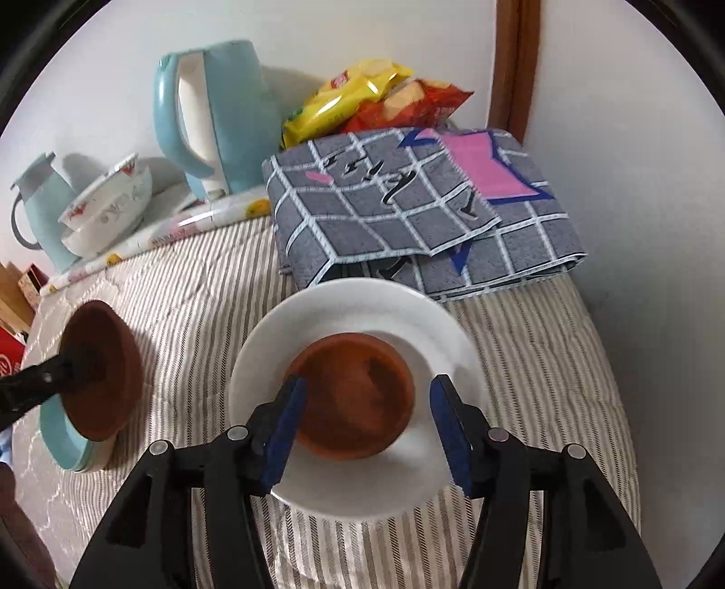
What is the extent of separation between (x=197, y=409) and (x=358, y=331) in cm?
14.0

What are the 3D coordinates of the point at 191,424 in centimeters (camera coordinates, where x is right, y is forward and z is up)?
(-13.3, 16.7, -8.7)

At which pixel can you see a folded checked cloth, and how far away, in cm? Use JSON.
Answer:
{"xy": [408, 209], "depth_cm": 21.9}

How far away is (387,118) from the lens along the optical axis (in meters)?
0.234

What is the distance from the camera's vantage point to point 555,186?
0.332 metres

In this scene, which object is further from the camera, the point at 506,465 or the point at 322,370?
the point at 322,370

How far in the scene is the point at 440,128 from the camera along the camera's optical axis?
0.234 metres

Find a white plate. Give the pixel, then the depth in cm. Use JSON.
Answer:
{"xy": [354, 308], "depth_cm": 15.9}

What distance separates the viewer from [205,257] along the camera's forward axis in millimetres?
261

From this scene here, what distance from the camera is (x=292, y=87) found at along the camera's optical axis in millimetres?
314

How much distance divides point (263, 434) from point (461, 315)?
16.9 cm

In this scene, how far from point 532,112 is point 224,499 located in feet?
1.799

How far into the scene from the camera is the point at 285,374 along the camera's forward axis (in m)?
0.150

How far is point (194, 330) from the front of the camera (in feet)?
0.696

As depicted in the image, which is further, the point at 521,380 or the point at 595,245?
the point at 595,245

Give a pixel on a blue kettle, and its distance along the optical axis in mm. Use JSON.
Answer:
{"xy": [218, 118], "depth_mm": 217}

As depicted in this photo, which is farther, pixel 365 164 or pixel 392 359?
pixel 365 164

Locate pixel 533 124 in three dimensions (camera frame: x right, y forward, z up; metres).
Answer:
(0.274, 0.325, 0.304)

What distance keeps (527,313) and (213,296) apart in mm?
277

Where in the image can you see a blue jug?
[41,209]

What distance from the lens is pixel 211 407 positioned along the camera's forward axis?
175 mm
